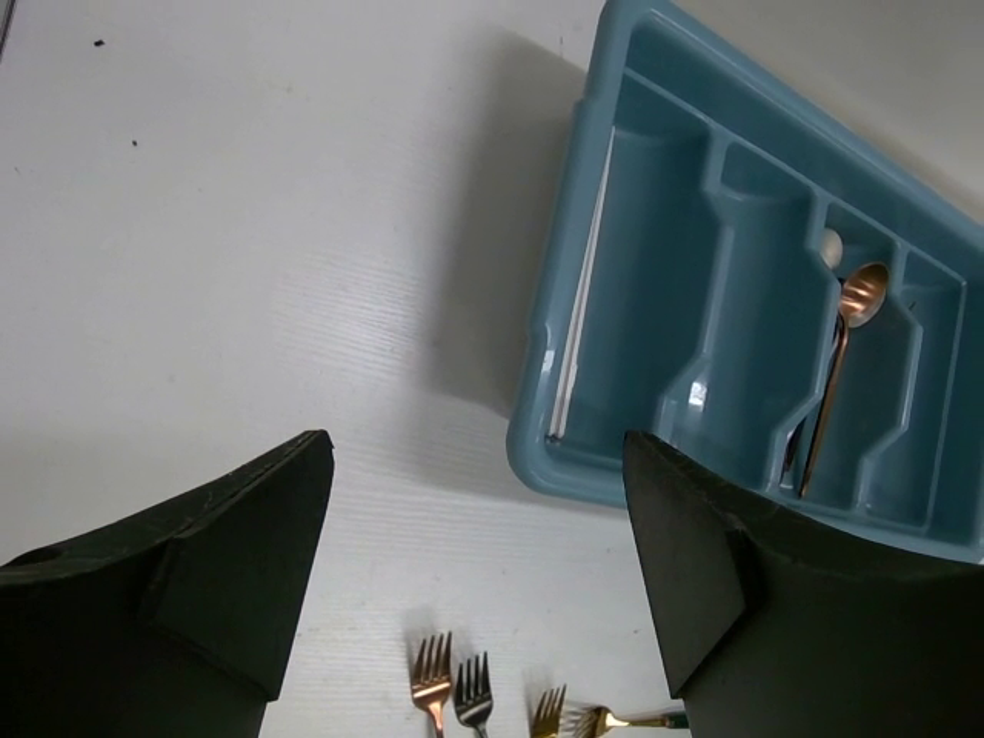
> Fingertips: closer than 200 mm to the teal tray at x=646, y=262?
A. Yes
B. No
B
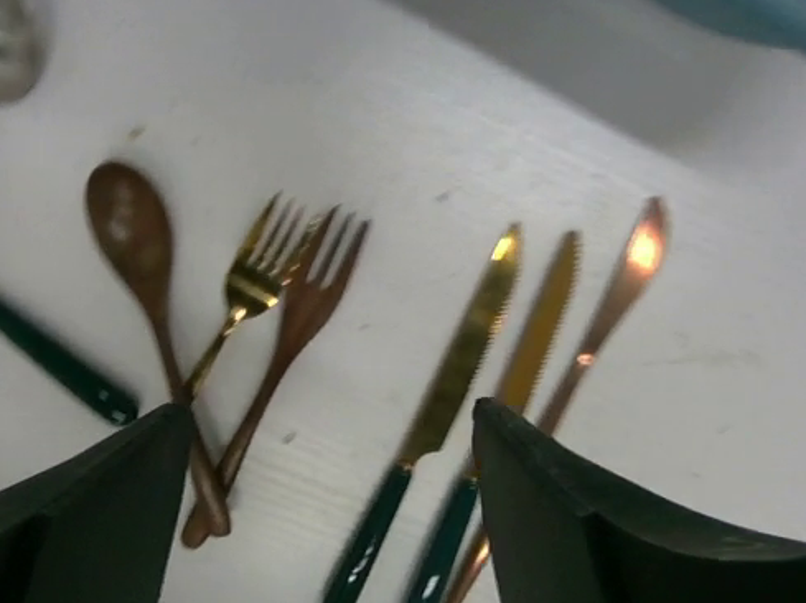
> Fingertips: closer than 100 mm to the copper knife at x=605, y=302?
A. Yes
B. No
B
